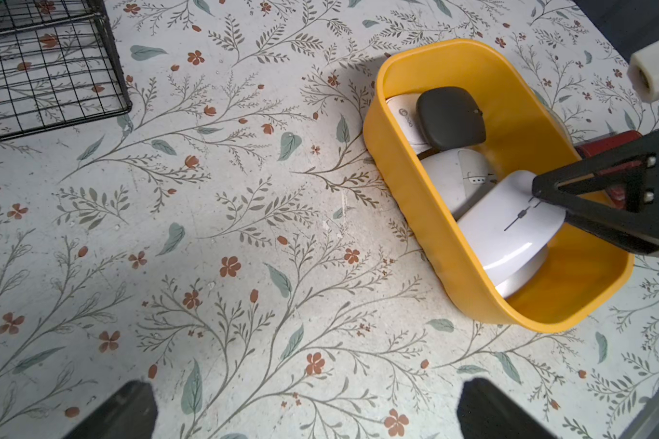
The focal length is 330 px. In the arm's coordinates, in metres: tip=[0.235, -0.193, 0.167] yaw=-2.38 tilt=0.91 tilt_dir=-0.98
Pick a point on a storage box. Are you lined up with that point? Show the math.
Storage box: pixel (587, 267)
Where the gripper would land if lowered vertically: (259, 378)
Error right in the image: about 0.282 m
Error up in the image: about 0.080 m
Image right, in the arm's axes = (cos(yaw), sin(yaw)) = (cos(-2.38), sin(-2.38)) = (-0.724, -0.690)
Image up, in the arm's axes = (-sin(yaw), cos(yaw)) = (0.690, -0.724)
Move = error right * image right + error up * image up = 0.282 * (-0.724, -0.690) + 0.080 * (0.690, -0.724) = (-0.149, -0.252) m
Target = tip + move = (0.235, -0.193) + (-0.149, -0.252) = (0.086, -0.445) m
Distance to move = sqrt((-0.149)^2 + (-0.252)^2) = 0.293 m
Lined up (within 0.02 m)? 0.293 >= 0.02, so no
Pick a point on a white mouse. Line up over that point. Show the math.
White mouse: pixel (459, 170)
Where the gripper would land if lowered vertically: (259, 378)
Error right in the image: about 0.165 m
Error up in the image: about 0.154 m
Image right, in the arm's axes = (cos(yaw), sin(yaw)) = (cos(-2.38), sin(-2.38)) = (-0.724, -0.690)
Image up, in the arm's axes = (-sin(yaw), cos(yaw)) = (0.690, -0.724)
Move = error right * image right + error up * image up = 0.165 * (-0.724, -0.690) + 0.154 * (0.690, -0.724) = (-0.013, -0.225) m
Target = tip + move = (0.235, -0.193) + (-0.013, -0.225) = (0.222, -0.418) m
Distance to move = sqrt((-0.013)^2 + (-0.225)^2) = 0.225 m
Lined up before the move (within 0.02 m)? 0.225 >= 0.02, so no
